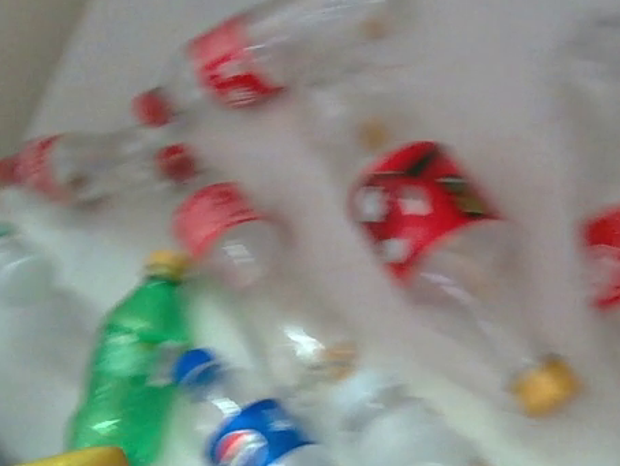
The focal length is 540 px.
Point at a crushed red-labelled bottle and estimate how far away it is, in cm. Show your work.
Location: (67, 167)
Endpoints: (90, 133), (96, 201)
Apparent size = √((96 − 90)² + (201 − 133)²) = 68 px
True size ≈ 6.0 cm
Distance = focal length × true size ÷ apparent size = 540 × 6.0 ÷ 68 = 47.6 cm
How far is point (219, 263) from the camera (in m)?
0.346
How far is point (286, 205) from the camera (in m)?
0.412
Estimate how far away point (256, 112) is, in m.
0.454
